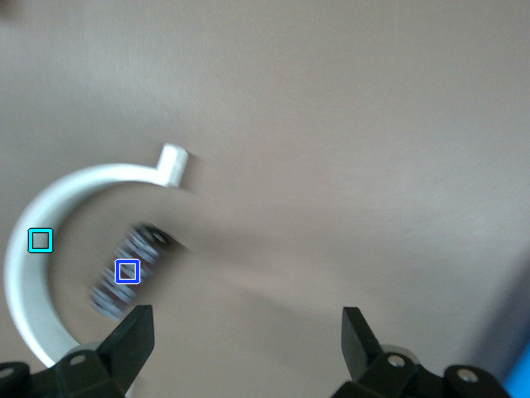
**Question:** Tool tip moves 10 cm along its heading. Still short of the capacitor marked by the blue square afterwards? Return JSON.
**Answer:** {"value": false}

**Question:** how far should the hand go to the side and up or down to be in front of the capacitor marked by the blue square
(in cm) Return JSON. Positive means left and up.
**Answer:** {"left_cm": 8.1, "up_cm": 1.3}

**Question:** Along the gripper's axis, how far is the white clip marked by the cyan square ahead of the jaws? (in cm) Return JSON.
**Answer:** {"value_cm": 7.0}

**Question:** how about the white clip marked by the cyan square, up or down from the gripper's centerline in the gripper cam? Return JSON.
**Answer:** {"value": "up"}

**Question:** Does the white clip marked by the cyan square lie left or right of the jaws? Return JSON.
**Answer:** {"value": "left"}

